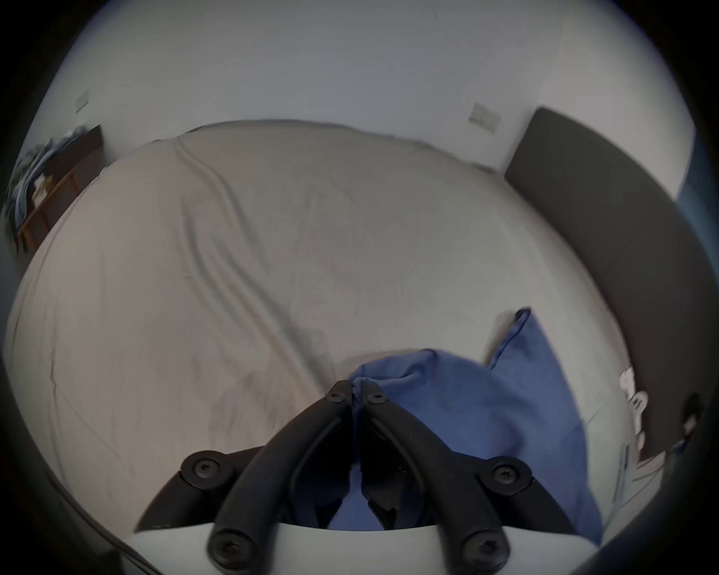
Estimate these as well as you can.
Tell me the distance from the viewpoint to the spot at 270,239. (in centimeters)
25.8 cm
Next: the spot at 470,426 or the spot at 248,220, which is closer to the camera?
The spot at 470,426
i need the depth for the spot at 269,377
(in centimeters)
15.9 cm
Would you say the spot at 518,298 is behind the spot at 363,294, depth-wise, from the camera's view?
Yes
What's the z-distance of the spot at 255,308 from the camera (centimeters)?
19.5 cm
